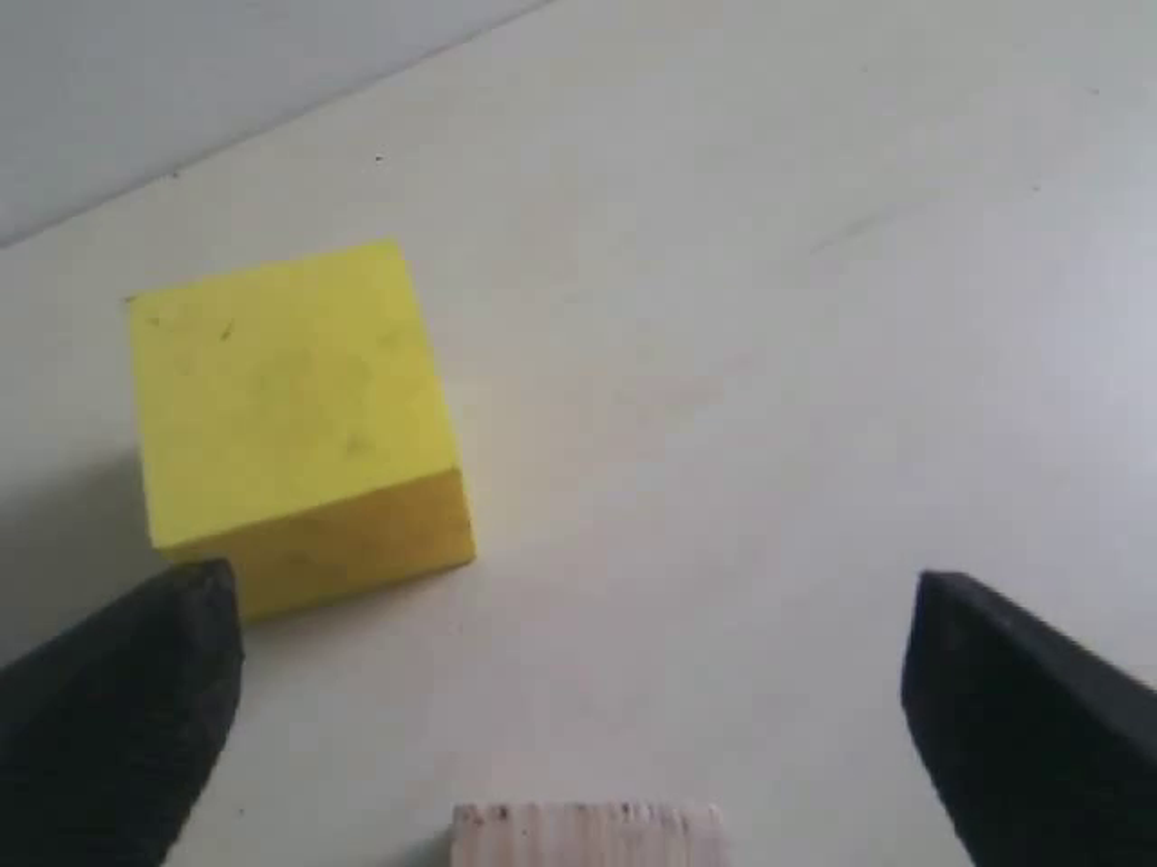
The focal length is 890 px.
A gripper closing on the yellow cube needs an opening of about six centimetres.
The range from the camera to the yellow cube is eighteen centimetres.
